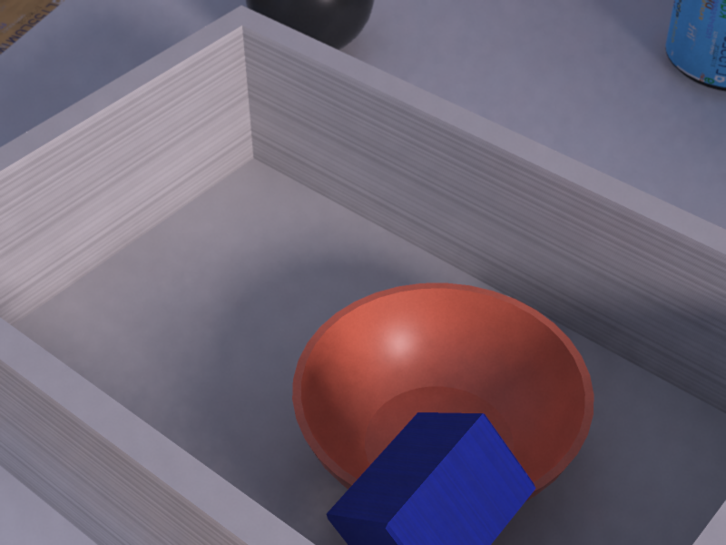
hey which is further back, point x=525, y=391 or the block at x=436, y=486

Point x=525, y=391

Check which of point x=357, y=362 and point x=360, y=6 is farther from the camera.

Point x=360, y=6

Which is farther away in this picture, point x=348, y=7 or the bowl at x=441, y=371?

Point x=348, y=7

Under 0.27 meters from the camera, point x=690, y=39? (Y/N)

N

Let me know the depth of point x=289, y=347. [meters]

0.483 meters

